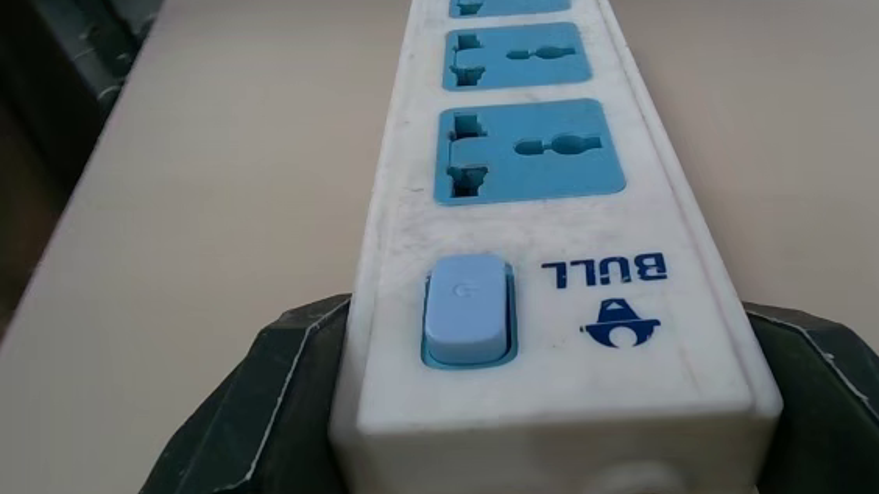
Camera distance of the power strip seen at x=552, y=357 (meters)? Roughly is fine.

I'd estimate 0.08 m.

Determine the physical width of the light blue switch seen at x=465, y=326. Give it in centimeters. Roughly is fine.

That'd be about 1 cm.

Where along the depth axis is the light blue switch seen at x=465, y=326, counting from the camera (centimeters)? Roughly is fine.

It's about 8 cm away.

